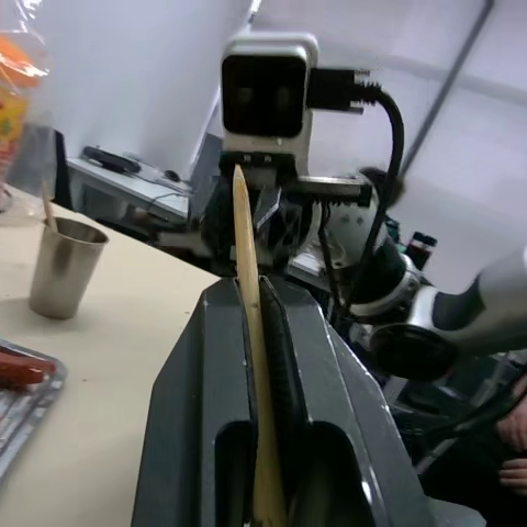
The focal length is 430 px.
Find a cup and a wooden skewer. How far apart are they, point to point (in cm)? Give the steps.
Cup: at (70, 251), depth ≈ 40.5 cm
Wooden skewer: at (268, 494), depth ≈ 6.3 cm
Difference across the image ≈ 15.0 cm
Depth difference = 40.5 − 6.3 = 34.2 cm
Distance = √(difference across the image² + depth difference²) = √(15.0² + 34.2²) = 37.3 cm
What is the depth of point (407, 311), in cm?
37.1
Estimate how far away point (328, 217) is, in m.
0.312
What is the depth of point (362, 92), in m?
0.205
